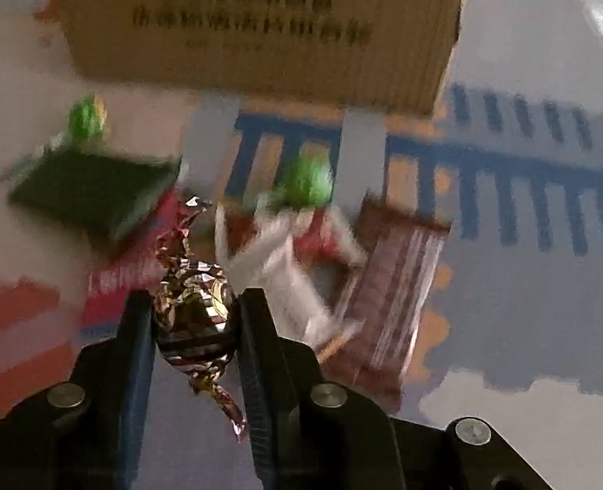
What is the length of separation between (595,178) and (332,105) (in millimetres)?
175

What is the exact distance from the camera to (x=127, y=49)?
0.849 feet

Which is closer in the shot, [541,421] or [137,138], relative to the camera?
[541,421]

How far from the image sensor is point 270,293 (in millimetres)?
188

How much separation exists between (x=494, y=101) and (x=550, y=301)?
0.137 meters

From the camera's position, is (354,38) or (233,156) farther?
(233,156)

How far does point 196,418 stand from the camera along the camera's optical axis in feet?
0.617

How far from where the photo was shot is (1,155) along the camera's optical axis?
0.252m

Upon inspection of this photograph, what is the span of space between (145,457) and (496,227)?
198mm

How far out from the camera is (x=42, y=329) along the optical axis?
0.659ft

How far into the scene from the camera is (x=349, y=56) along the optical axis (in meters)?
0.246

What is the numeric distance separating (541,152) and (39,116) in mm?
319

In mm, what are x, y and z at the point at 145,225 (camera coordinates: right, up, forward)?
(-71, 8, 214)

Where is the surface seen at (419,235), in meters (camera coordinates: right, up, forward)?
(0.057, 0.003, 0.228)

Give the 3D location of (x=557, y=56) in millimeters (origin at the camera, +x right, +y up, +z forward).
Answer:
(209, 134, 322)

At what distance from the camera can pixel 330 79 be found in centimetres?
26.2

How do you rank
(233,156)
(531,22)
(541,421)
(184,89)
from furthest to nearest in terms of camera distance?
(531,22) → (184,89) → (233,156) → (541,421)

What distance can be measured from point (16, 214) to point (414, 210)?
0.213 m

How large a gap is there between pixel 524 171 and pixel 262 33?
6.69 inches

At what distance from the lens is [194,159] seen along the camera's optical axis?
257 mm

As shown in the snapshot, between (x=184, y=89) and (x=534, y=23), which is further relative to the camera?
(x=534, y=23)

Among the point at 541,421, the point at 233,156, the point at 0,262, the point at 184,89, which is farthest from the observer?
the point at 184,89

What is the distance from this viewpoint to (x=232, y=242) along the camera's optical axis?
215 mm
